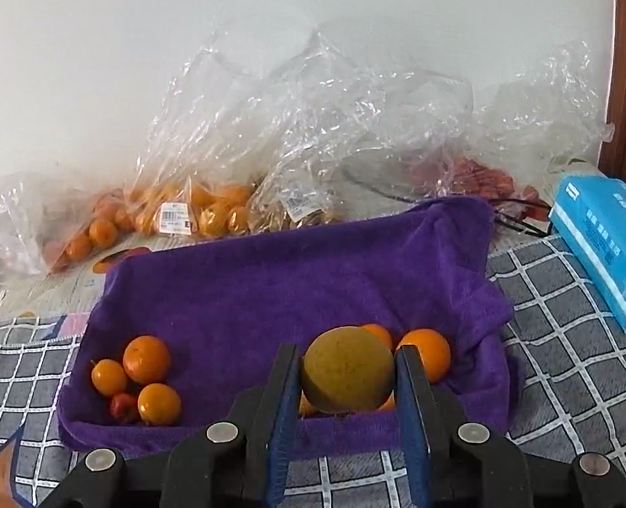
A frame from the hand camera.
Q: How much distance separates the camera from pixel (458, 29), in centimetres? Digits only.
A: 42.6
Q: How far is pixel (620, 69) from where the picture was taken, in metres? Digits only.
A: 0.412
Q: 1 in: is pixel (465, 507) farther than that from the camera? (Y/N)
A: Y
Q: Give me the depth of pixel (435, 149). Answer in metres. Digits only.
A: 0.362
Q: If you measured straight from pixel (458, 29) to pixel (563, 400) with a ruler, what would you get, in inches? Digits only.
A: 17.0
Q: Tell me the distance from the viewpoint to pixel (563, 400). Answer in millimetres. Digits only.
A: 234
